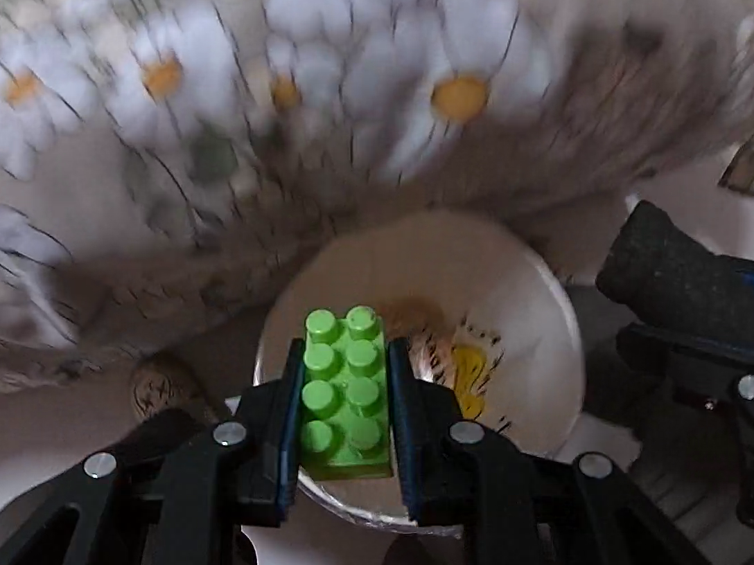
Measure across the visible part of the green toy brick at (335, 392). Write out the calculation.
Physical size ~ 2.0 cm
Endpoints: (301, 394), (386, 391)
Size in pixels = sqrt((386 - 301)**2 + (394 - 391)**2) = 85 px
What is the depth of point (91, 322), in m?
0.170
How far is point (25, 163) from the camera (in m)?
0.102
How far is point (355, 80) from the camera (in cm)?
12.0
